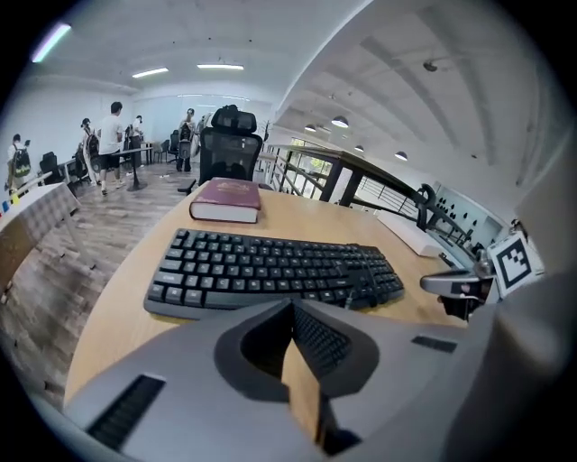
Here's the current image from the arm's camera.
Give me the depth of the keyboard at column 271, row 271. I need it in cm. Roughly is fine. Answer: 18 cm
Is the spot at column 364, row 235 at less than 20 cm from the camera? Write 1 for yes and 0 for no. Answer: 0
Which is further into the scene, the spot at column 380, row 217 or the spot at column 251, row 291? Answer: the spot at column 380, row 217
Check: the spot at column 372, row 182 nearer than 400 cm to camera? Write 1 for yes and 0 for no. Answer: 0
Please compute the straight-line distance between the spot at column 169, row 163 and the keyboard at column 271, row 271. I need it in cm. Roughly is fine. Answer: 557 cm
